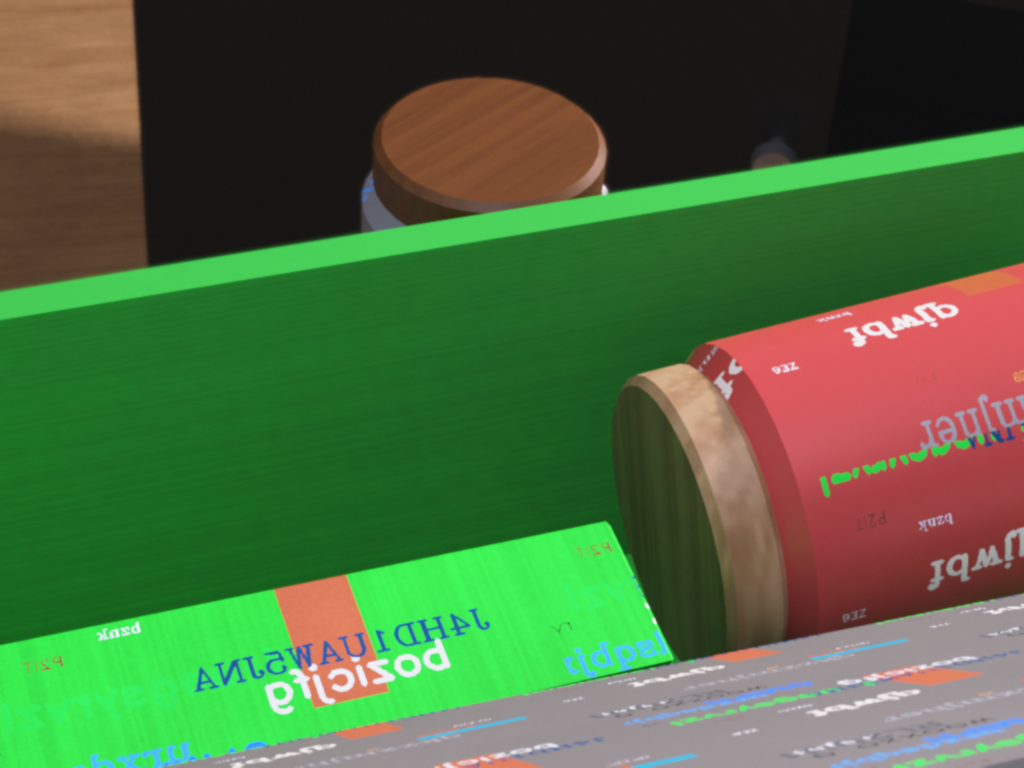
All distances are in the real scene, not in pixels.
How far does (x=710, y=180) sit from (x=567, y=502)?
0.099 metres

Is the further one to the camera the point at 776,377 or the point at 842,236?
the point at 842,236

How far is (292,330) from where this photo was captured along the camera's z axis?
54.0cm

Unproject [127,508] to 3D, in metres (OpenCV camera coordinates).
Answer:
(-0.093, 0.030, 0.558)

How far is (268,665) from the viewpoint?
46.4cm

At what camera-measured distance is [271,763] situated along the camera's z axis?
391 millimetres

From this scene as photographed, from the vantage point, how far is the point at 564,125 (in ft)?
1.968

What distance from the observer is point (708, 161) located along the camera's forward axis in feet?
4.584

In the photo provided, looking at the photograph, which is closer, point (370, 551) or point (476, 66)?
point (370, 551)

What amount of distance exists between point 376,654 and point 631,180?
97.0 centimetres

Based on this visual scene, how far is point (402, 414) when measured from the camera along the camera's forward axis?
0.569 metres

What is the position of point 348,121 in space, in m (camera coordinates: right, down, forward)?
(-0.101, -0.163, 1.429)

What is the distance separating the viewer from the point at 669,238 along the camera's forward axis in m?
0.561

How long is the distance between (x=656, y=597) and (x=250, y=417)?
108mm

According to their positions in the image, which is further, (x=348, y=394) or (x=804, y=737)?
(x=348, y=394)

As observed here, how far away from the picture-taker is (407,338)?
0.553 m

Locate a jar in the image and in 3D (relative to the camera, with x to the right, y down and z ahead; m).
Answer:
[830,469], at (0.070, 0.019, 0.507)

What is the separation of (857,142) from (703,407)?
42.82 inches
